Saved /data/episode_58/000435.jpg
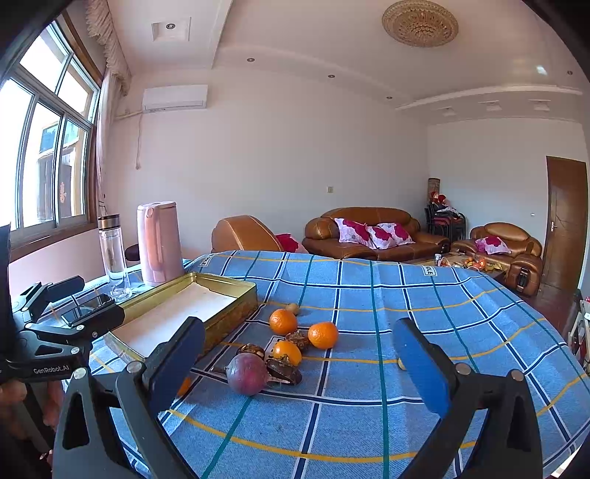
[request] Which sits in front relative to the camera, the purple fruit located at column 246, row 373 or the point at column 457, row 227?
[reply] the purple fruit located at column 246, row 373
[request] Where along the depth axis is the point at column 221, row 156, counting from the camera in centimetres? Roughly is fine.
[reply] approx. 240 cm
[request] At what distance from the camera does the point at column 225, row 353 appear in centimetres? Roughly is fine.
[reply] approx. 31 cm
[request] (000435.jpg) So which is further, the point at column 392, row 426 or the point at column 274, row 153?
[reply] the point at column 274, row 153
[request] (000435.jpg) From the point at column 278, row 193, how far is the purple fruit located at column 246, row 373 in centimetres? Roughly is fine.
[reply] approx. 274 cm
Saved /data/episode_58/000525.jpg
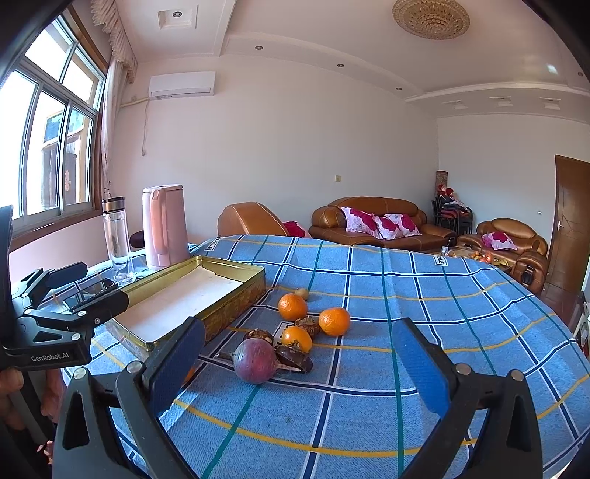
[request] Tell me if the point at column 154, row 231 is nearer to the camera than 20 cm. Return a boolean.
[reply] false
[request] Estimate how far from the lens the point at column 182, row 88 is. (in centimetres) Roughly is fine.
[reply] approx. 178 cm
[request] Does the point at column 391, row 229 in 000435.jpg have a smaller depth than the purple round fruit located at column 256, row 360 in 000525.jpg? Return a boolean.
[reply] false
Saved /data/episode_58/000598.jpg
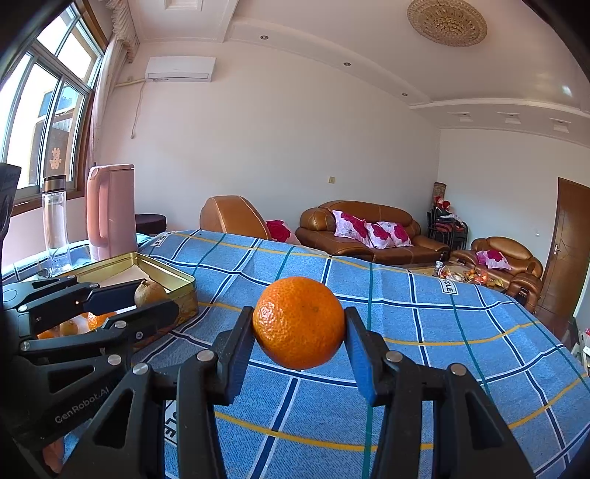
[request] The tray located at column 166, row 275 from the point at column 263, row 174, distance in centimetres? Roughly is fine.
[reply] approx. 242 cm
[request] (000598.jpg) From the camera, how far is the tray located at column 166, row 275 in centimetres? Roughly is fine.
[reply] approx. 32 cm
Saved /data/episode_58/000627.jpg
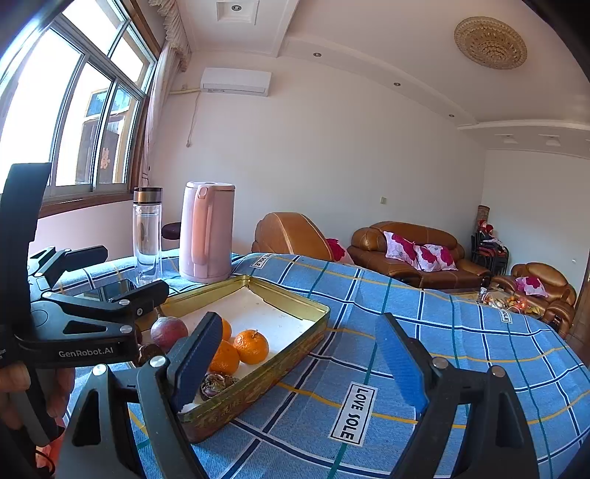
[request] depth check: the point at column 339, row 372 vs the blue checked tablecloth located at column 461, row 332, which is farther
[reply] the blue checked tablecloth located at column 461, row 332
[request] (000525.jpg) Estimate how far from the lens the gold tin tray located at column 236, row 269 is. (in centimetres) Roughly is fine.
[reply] approx. 48 cm
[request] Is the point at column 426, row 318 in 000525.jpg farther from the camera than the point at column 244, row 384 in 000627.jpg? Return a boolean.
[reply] true
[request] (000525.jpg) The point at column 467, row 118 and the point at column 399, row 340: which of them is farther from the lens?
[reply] the point at column 467, row 118
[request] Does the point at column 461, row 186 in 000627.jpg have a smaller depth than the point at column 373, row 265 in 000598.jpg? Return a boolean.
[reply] false
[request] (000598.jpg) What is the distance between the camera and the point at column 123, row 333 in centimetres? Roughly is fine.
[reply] approx. 8 cm
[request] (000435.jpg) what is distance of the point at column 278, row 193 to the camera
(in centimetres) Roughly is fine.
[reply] approx. 280 cm
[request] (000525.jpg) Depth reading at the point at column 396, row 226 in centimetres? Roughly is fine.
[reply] approx. 273 cm
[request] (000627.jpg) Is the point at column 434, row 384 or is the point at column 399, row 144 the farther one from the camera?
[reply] the point at column 399, row 144
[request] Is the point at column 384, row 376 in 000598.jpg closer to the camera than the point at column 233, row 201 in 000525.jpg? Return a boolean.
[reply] true
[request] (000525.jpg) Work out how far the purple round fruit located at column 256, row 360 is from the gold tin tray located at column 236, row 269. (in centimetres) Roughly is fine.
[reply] approx. 29 cm
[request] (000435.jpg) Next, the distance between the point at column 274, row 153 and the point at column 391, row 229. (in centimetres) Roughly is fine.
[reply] approx. 186 cm
